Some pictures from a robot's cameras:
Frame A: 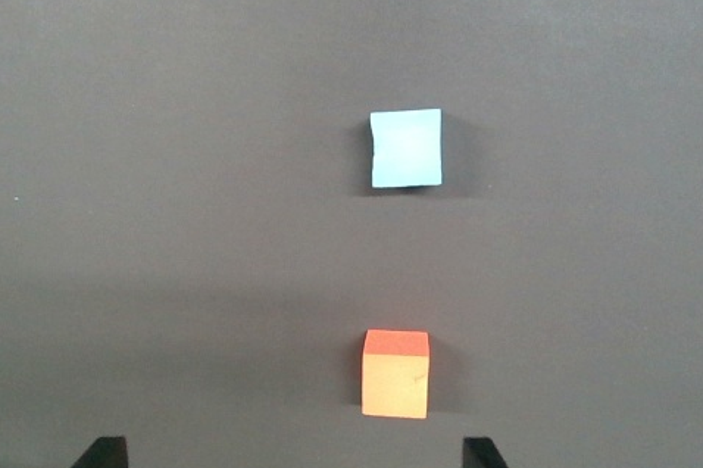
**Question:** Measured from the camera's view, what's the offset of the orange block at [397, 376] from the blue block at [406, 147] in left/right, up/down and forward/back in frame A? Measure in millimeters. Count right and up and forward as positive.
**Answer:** -2, -201, 44

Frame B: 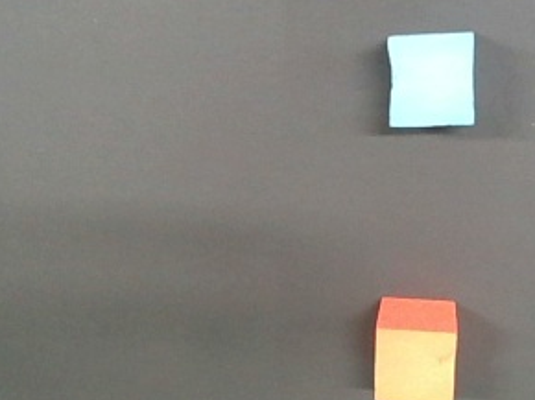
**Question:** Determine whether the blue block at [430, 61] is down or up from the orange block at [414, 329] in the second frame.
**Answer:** up

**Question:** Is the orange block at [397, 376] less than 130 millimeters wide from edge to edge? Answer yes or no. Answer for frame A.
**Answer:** Yes

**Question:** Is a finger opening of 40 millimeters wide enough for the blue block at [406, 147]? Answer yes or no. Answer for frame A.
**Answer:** No

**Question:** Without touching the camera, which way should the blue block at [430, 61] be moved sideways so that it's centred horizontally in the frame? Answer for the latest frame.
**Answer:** left

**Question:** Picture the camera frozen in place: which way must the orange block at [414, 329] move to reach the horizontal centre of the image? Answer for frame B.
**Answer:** left

